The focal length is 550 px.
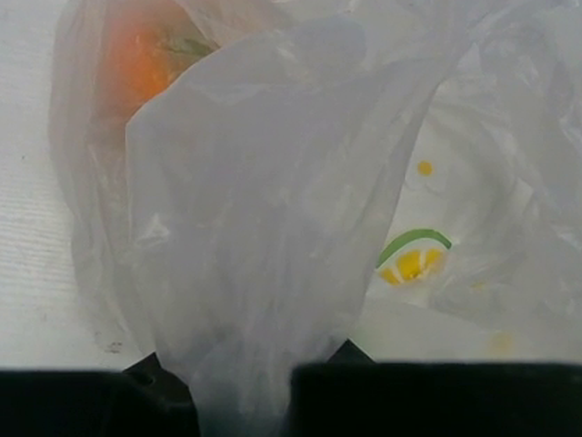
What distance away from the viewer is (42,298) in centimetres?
29.9

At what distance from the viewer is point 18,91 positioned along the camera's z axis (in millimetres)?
320

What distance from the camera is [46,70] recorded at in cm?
32.8

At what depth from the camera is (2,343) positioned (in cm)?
28.7

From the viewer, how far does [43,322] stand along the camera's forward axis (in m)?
0.296

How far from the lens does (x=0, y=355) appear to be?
11.25 inches

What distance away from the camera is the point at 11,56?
32.3 cm

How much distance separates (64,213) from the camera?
1.027ft
